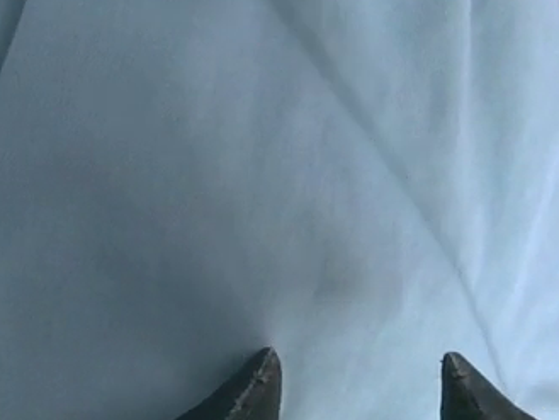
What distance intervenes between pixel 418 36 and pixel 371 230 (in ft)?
0.144

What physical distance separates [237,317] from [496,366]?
0.355ft

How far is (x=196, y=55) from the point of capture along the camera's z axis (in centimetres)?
12.1

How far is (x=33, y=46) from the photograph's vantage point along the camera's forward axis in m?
0.106

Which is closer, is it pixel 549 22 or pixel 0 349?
pixel 0 349

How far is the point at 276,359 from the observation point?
0.144 metres

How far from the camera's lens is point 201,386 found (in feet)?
0.462

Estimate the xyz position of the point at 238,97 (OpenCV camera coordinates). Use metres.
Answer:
(-0.007, -0.020, 0.127)

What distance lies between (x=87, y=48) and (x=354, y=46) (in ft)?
0.172

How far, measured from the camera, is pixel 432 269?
6.75 inches

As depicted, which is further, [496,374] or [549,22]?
[496,374]

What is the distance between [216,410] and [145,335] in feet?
0.095

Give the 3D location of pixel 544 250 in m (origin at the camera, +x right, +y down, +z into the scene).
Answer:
(0.087, 0.013, 0.209)

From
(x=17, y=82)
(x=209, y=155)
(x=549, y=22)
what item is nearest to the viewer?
(x=17, y=82)

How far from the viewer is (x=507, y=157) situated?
17.9cm

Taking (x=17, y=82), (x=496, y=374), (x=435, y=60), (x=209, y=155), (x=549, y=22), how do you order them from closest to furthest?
1. (x=17, y=82)
2. (x=209, y=155)
3. (x=435, y=60)
4. (x=549, y=22)
5. (x=496, y=374)

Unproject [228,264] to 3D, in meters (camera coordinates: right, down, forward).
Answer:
(-0.010, 0.011, 0.137)

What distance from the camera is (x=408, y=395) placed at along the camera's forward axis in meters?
0.182

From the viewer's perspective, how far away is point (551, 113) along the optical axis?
0.188 meters

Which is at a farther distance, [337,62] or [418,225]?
[418,225]

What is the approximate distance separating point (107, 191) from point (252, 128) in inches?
1.16

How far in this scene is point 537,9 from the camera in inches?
6.73

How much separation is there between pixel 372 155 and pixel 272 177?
0.083 ft
